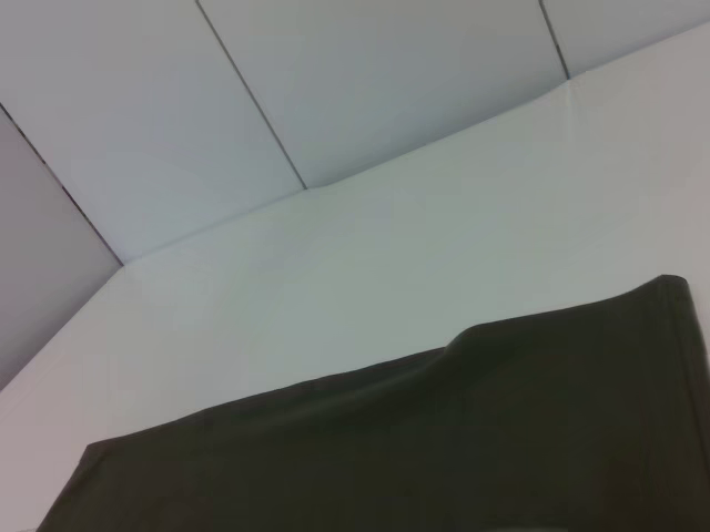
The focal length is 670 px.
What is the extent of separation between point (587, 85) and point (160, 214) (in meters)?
0.699

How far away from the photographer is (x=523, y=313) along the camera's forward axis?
473 mm

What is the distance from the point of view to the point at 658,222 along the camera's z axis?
0.485m

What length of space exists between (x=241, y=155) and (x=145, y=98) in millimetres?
162

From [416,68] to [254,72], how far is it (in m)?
0.228

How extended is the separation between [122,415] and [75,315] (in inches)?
19.23

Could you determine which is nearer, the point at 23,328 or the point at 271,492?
the point at 271,492

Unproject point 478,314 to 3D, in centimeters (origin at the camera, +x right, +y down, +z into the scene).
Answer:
(8.7, 3.5, 50.0)

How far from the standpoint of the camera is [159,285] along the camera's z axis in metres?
1.007

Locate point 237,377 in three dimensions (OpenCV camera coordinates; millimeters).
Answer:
(-113, 101, 617)

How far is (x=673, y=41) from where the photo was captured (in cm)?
76.5

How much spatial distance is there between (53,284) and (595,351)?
0.962 metres

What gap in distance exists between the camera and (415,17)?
2.708 feet

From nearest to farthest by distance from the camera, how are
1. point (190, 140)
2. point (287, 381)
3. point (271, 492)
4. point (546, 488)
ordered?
point (546, 488)
point (271, 492)
point (287, 381)
point (190, 140)

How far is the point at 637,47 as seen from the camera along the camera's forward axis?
79.0 centimetres

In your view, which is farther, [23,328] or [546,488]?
[23,328]

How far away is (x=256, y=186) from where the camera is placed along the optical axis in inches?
40.78

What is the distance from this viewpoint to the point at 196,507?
474 mm

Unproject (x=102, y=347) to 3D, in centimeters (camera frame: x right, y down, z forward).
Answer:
(-34.2, 10.6, 89.3)

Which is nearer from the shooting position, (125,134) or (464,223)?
(464,223)

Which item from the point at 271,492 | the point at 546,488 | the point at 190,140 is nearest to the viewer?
the point at 546,488

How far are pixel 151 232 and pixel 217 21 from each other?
40.7 cm

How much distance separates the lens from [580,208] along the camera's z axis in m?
0.556
